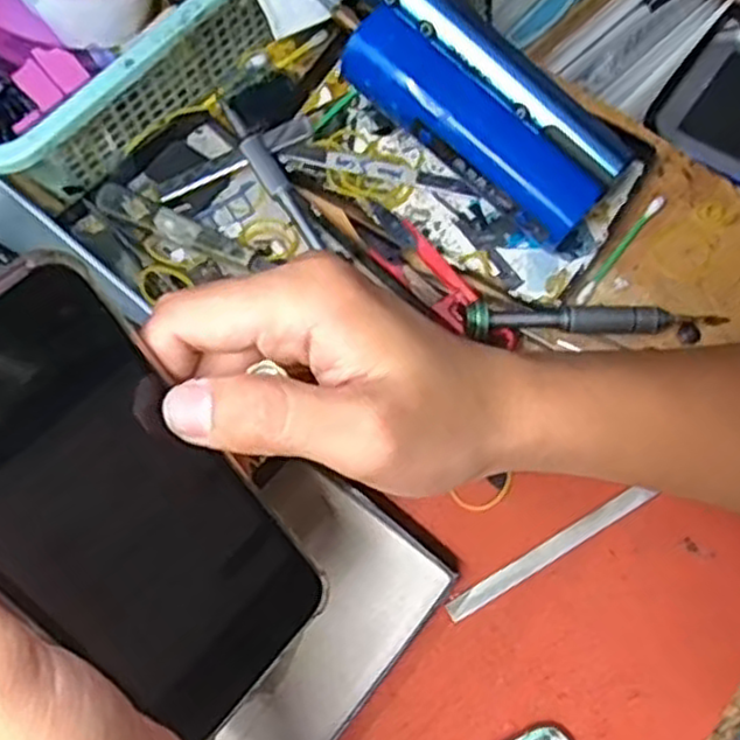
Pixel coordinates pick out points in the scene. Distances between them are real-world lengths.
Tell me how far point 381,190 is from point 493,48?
0.284 ft

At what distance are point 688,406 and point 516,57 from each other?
0.196 meters

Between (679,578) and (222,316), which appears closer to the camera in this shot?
(222,316)

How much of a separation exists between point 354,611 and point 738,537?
6.67 inches

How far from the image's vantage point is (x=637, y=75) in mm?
543

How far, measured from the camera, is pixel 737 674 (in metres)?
0.321

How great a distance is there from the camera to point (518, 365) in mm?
280

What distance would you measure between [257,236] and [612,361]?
207 mm

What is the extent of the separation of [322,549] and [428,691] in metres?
0.076

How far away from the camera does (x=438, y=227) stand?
41.9 cm

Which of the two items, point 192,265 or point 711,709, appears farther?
point 192,265

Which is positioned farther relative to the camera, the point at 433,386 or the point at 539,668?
the point at 539,668

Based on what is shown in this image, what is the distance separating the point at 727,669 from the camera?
32.2 cm

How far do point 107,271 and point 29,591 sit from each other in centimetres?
20.0

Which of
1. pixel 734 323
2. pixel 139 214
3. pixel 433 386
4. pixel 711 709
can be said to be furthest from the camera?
pixel 139 214

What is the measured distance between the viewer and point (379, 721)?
1.098ft

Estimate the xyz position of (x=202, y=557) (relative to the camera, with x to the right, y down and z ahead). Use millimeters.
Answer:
(-53, 62, 271)

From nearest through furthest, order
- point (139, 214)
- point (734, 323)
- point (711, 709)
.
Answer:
1. point (711, 709)
2. point (734, 323)
3. point (139, 214)

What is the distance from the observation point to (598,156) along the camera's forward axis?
0.386 meters

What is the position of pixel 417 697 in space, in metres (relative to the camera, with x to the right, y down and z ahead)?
(0.021, 0.138, 0.335)

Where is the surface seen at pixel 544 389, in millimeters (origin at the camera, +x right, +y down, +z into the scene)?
(61, 7, 279)

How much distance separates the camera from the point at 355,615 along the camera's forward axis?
0.350 meters

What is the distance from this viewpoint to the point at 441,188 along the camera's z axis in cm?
42.4
